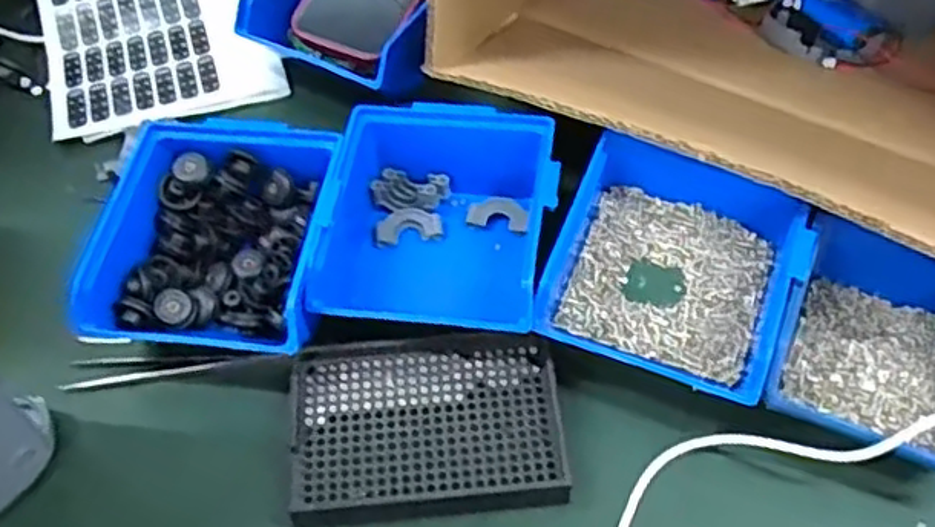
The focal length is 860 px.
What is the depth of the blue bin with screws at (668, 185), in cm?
46.0
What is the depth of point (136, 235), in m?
0.45
